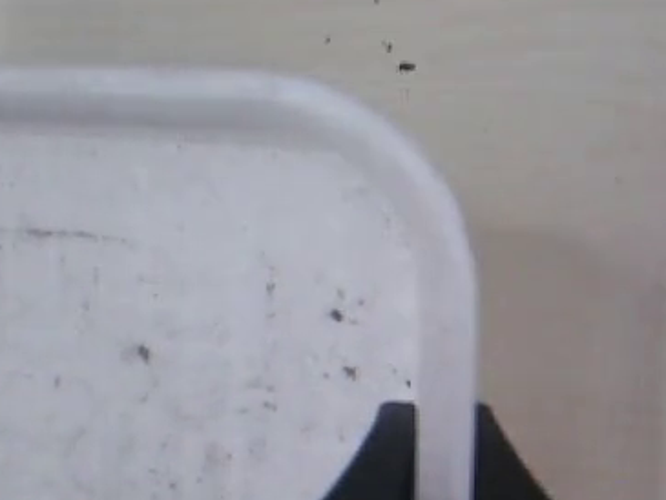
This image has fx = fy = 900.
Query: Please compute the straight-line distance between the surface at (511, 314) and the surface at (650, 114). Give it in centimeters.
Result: about 6.0 cm
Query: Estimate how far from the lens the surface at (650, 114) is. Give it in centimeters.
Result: about 21.4 cm
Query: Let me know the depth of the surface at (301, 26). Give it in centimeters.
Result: about 25.8 cm
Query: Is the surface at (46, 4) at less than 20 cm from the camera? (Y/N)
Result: N
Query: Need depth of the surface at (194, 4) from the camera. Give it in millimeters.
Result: about 274 mm
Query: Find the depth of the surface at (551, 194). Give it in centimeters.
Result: about 22.2 cm
